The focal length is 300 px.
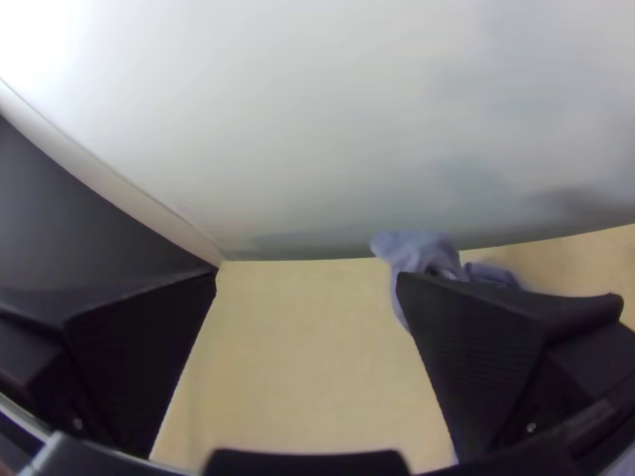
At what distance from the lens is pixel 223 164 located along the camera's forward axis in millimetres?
622

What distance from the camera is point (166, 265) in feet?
5.178

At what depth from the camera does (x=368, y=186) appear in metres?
0.533

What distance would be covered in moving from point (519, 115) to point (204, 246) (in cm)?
133.5

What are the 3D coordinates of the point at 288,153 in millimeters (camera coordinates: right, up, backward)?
(-51, 149, -520)

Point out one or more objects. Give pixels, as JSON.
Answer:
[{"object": "shirt", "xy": [418, 250]}]

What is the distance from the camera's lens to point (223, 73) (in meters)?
0.382

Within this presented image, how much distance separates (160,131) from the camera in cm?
58.1

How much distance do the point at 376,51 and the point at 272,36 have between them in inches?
5.06

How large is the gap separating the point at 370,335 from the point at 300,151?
1.050ft

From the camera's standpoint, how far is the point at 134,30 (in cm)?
32.5

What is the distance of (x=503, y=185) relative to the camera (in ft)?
1.339

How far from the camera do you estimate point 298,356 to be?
48.4 centimetres

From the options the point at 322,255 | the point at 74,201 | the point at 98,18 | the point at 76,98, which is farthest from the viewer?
the point at 74,201

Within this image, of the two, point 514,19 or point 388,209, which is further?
point 388,209

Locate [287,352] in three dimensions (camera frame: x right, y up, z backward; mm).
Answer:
(-52, -202, -506)

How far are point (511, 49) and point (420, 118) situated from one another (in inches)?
6.20

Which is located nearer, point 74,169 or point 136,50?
point 136,50
